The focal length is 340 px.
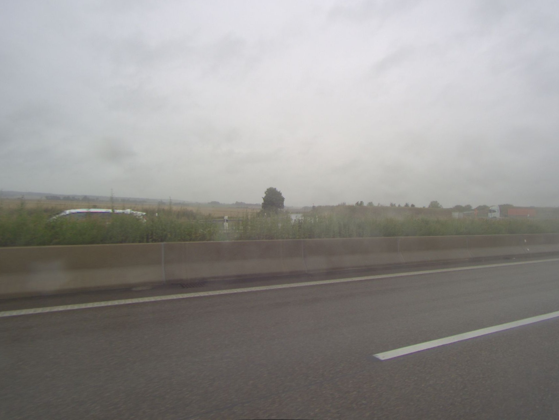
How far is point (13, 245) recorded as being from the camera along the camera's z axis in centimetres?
613

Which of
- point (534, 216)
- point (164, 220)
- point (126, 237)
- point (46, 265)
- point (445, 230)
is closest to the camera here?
point (46, 265)

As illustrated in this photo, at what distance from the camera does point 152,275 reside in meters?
7.11

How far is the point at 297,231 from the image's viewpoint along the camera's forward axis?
959 centimetres

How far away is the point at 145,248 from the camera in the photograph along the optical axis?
23.6 ft

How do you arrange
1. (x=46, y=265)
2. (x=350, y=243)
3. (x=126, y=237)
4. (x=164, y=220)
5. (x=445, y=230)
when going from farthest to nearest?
(x=445, y=230) → (x=350, y=243) → (x=164, y=220) → (x=126, y=237) → (x=46, y=265)

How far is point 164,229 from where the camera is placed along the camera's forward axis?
306 inches

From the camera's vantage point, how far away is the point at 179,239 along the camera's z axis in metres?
7.82

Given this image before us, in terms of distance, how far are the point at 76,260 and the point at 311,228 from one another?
5.89 metres

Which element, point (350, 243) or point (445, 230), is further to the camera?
point (445, 230)

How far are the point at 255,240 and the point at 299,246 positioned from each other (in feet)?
4.02

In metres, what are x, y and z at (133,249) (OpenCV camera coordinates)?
(-2.98, 0.77, 7.04)

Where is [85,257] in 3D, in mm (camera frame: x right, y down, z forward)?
(-3725, 866, 6608)

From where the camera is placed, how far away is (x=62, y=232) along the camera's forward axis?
6.78 m

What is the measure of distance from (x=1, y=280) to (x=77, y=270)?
113 cm

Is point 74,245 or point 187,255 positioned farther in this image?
point 187,255

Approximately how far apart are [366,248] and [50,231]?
25.8ft

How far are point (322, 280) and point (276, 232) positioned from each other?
2.07m

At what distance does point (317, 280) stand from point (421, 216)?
6969 millimetres

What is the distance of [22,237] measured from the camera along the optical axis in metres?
6.35

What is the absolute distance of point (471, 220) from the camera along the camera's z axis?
13623 millimetres

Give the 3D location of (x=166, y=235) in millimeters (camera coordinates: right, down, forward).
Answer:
(-2545, 552, 7778)

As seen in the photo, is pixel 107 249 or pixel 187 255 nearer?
pixel 107 249
